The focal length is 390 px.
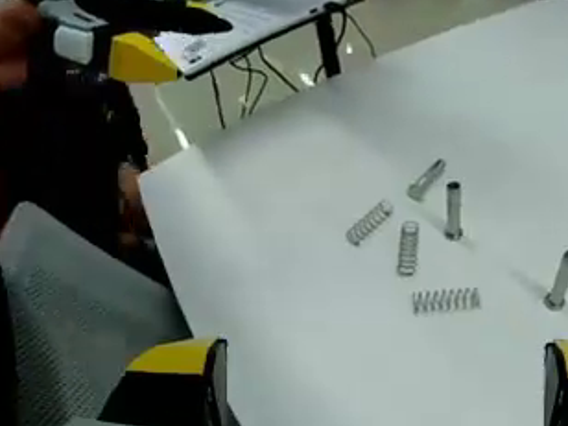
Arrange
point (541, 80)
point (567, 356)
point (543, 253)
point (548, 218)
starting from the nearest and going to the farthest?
point (567, 356), point (543, 253), point (548, 218), point (541, 80)

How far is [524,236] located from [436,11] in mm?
3772

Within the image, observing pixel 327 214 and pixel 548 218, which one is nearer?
pixel 548 218

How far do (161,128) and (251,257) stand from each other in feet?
8.15

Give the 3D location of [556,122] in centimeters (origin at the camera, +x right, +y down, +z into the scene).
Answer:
(33.4, -11.0, 39.0)

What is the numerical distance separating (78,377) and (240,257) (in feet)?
0.67

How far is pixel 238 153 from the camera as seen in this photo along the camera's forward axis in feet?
1.74

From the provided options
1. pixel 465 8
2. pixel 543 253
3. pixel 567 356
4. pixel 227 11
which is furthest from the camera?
pixel 465 8

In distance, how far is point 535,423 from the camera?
0.604ft

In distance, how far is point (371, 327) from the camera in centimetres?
28.3

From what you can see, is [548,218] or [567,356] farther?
[548,218]

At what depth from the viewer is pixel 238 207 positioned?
17.33 inches

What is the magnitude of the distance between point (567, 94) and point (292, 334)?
19.13 inches

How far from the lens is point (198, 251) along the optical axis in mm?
405

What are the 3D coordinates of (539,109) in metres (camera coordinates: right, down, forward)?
(0.330, -0.134, 0.419)

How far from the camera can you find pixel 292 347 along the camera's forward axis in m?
0.29

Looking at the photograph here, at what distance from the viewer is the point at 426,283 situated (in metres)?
0.29

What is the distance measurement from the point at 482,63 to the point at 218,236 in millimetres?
498

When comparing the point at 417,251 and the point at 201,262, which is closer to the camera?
the point at 417,251

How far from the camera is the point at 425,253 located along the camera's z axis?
0.32m

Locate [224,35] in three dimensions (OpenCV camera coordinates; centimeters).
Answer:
(-9.4, -24.4, 51.0)

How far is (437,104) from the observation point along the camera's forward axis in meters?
0.49

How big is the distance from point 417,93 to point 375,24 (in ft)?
10.53
